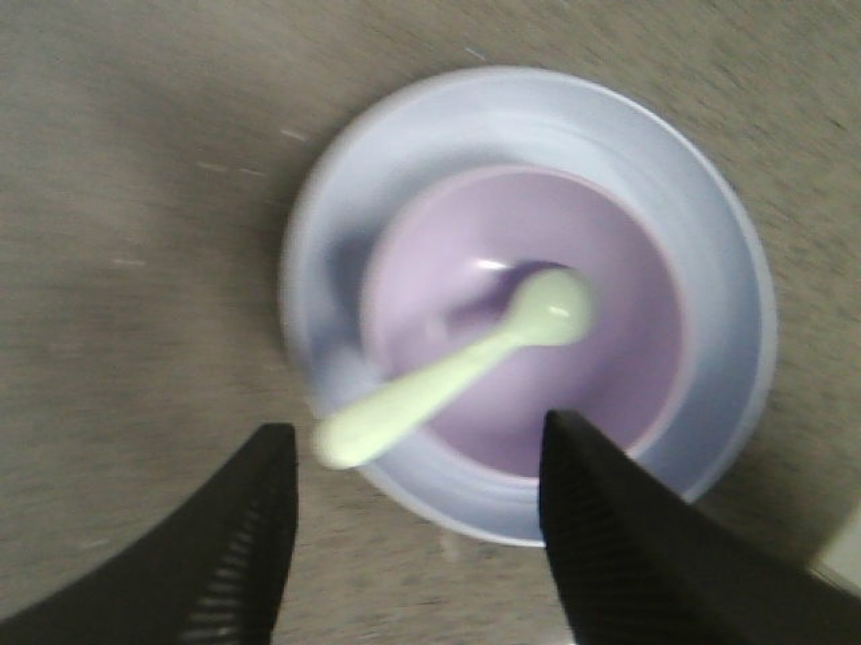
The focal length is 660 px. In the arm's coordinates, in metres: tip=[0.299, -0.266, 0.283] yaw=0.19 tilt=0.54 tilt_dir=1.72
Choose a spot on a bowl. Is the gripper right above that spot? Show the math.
Bowl: pixel (607, 309)
Where the gripper would land: (400, 423)
Offset right in the picture ≈ 0.095 m
Offset up in the picture ≈ 0.049 m
Picture right, in the arm's axes = (cos(yaw), sin(yaw)) = (cos(0.19), sin(0.19)) = (0.982, 0.189)
Picture up, in the arm's axes = (-sin(yaw), cos(yaw)) = (-0.189, 0.982)
Move = offset right × picture right + offset up × picture up = 0.095 × (0.982, 0.189) + 0.049 × (-0.189, 0.982) = (0.084, 0.066) m
New position = tip + move = (0.299, -0.266) + (0.084, 0.066) = (0.383, -0.200) m
Length of the move = √(0.084² + 0.066²) = 0.107 m
Lined up (within 0.02 m)? 0.107 ≥ 0.02, so no
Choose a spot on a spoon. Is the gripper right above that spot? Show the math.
Spoon: pixel (456, 371)
Where the gripper would land: (400, 423)
Offset right in the picture ≈ 0.023 m
Offset up in the picture ≈ 0.019 m
Picture right, in the arm's axes = (cos(yaw), sin(yaw)) = (cos(0.19), sin(0.19)) = (0.982, 0.189)
Picture up, in the arm's axes = (-sin(yaw), cos(yaw)) = (-0.189, 0.982)
Move = offset right × picture right + offset up × picture up = 0.023 × (0.982, 0.189) + 0.019 × (-0.189, 0.982) = (0.019, 0.023) m
New position = tip + move = (0.299, -0.266) + (0.019, 0.023) = (0.318, -0.243) m
Length of the move = √(0.019² + 0.023²) = 0.030 m
Lined up (within 0.02 m)? 0.030 ≥ 0.02, so no
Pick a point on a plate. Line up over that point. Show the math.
Plate: pixel (727, 243)
Where the gripper would land: (400, 423)
Offset right in the picture ≈ 0.151 m
Offset up in the picture ≈ 0.081 m
Picture right, in the arm's axes = (cos(yaw), sin(yaw)) = (cos(0.19), sin(0.19)) = (0.982, 0.189)
Picture up, in the arm's axes = (-sin(yaw), cos(yaw)) = (-0.189, 0.982)
Move = offset right × picture right + offset up × picture up = 0.151 × (0.982, 0.189) + 0.081 × (-0.189, 0.982) = (0.133, 0.108) m
New position = tip + move = (0.299, -0.266) + (0.133, 0.108) = (0.432, -0.158) m
Length of the move = √(0.133² + 0.108²) = 0.171 m
Lined up before moving (within 0.02 m)? 0.171 ≥ 0.02, so no
